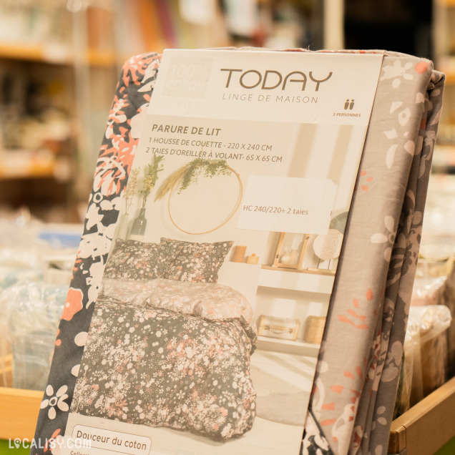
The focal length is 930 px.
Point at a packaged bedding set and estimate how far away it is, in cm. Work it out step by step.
Location: (245, 255)
Edges: (139, 452), (357, 51)
Span in pixels = √((357 - 139)² + (452 - 51)²) = 456 px
True span ≈ 38.0 cm
Distance from the camera = focal length × true span / span in pixels = 930 × 38.0 / 456 = 77.5 cm
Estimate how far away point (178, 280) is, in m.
0.79
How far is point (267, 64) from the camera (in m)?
0.82
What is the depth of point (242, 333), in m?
0.76
